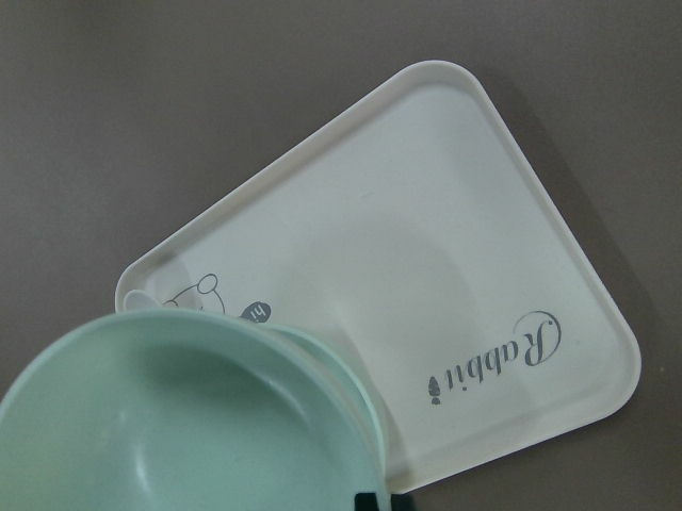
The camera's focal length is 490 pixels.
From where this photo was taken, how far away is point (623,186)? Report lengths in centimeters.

25.8

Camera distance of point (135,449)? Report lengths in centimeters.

21.7

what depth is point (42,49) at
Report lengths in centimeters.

41.1

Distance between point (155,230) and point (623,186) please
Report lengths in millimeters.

313

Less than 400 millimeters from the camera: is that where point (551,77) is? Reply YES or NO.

YES.

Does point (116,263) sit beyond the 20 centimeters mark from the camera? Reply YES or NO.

YES.

